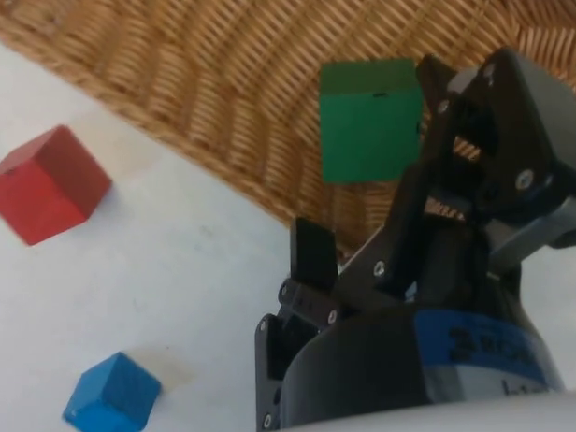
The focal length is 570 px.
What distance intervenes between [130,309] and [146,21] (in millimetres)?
236

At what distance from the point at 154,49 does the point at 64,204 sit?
109 mm

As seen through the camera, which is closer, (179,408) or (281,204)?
(281,204)

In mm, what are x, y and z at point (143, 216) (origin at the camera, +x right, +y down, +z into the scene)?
(-103, 0, 408)

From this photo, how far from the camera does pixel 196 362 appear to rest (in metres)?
0.49

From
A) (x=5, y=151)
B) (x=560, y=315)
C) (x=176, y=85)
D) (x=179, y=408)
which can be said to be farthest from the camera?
(x=179, y=408)

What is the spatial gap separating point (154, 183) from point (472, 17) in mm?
224

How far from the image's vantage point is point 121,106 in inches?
11.39

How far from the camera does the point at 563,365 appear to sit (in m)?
0.46

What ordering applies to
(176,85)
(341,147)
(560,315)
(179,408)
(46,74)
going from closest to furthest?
1. (341,147)
2. (176,85)
3. (46,74)
4. (560,315)
5. (179,408)

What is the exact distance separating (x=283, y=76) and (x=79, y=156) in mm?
145

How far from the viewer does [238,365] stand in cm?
48.5

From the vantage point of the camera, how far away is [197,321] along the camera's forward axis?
0.46 m

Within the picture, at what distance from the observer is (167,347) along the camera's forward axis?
48.0 cm

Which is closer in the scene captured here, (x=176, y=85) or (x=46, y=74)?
(x=176, y=85)

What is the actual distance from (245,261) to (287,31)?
17.7 cm

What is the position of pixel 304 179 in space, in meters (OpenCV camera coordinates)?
(0.010, -0.022, 0.337)

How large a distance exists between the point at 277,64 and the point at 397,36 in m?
0.07

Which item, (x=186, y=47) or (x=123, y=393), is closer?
(x=186, y=47)

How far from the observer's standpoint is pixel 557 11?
28.4cm

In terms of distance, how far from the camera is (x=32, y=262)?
0.44 meters

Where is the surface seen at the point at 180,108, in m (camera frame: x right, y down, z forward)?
(-0.057, -0.058, 0.306)

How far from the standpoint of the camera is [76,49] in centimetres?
28.6
